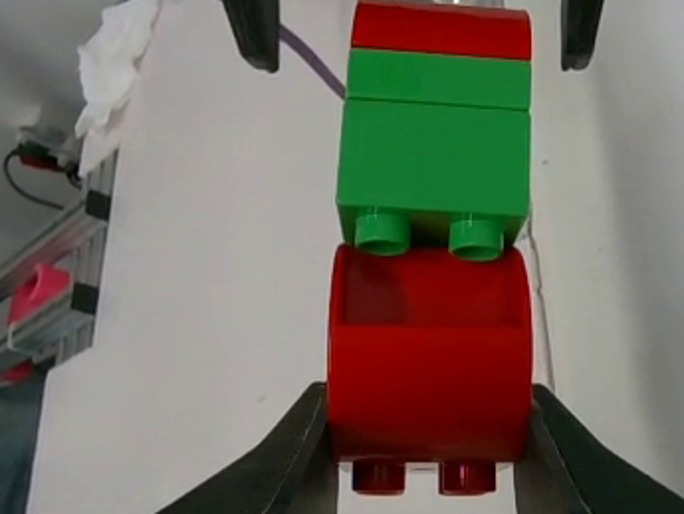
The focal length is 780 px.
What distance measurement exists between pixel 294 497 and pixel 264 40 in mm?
113

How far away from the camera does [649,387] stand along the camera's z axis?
34.1 centimetres

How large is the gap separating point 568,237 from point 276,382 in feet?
0.783

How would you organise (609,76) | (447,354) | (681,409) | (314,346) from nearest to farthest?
1. (447,354)
2. (681,409)
3. (609,76)
4. (314,346)

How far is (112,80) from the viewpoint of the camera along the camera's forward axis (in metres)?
0.935

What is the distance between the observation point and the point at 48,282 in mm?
888

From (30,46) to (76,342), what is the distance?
561mm

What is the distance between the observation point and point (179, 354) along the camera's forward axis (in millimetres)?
660

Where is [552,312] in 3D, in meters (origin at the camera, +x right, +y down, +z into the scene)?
(0.109, 0.029, 0.396)

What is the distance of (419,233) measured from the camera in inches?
5.20

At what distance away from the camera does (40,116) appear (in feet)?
4.365

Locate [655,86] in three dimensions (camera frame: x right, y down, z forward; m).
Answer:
(0.163, -0.089, 0.392)

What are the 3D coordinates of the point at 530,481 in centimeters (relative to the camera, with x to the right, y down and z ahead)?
(3.0, 3.5, 11.9)

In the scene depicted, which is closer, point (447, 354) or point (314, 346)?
point (447, 354)

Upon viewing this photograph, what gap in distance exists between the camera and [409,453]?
125 millimetres

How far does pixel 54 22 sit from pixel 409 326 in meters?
1.151

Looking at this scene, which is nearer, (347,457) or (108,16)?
(347,457)

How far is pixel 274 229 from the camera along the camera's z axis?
0.611 metres

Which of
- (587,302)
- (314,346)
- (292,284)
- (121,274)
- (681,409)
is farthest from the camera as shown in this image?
(121,274)

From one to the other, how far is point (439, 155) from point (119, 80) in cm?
85.5

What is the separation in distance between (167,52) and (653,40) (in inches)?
23.85

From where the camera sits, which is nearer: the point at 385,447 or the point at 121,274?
the point at 385,447

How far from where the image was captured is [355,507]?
453 millimetres
